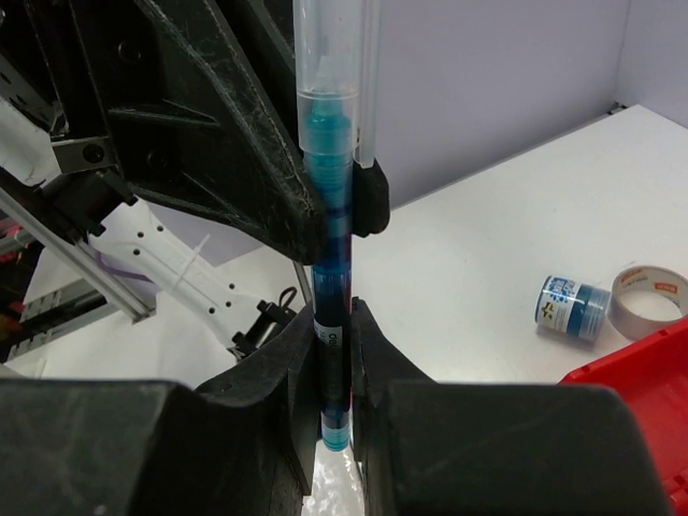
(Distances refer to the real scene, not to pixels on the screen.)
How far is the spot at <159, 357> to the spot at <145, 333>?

7.1 cm

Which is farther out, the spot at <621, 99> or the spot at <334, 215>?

the spot at <621, 99>

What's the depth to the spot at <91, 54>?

10.9 cm

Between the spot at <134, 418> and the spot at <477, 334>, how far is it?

57.6 cm

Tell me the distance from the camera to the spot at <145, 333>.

74.6 cm

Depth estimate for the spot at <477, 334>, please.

56.9 cm

